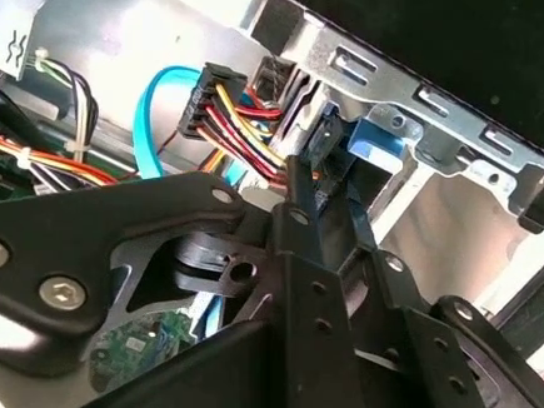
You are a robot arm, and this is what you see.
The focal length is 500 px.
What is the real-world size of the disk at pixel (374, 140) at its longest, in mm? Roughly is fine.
It's about 16 mm long.
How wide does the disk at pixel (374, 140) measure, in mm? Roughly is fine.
Approximately 10 mm.
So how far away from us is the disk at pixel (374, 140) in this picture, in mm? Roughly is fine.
141 mm.
